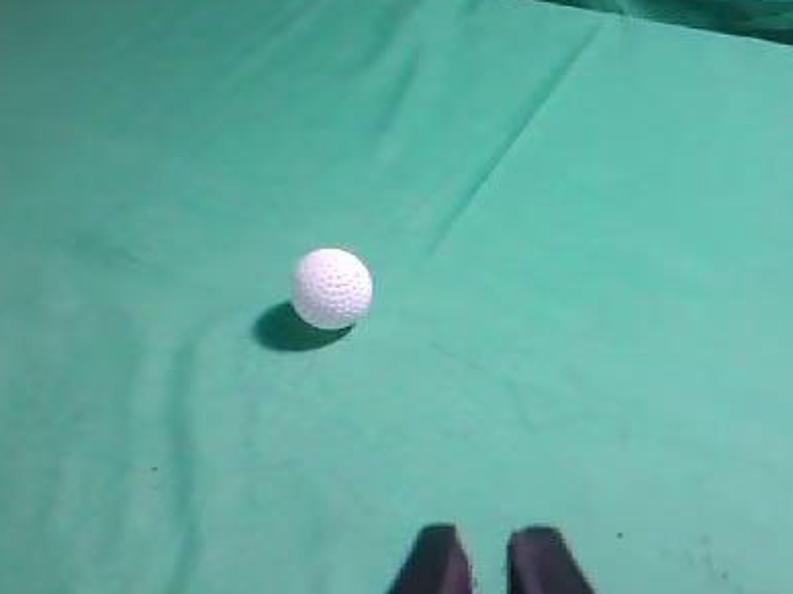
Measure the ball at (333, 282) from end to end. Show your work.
Real span ≈ 3.9 cm
Opposite edges: (333, 250), (333, 329)
Span in pixels = 329 - 250 = 79 px
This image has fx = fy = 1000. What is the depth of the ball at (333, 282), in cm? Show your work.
Depth = focal length · real span / span in pixels = 1000 · 3.9 / 79 = 49.4 cm
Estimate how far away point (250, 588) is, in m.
0.406
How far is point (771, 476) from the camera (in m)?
0.436
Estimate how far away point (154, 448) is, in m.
0.463
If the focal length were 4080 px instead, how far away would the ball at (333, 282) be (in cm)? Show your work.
Depth = focal length · real span / span in pixels = 4080 · 3.9 / 79 = 201.4 cm
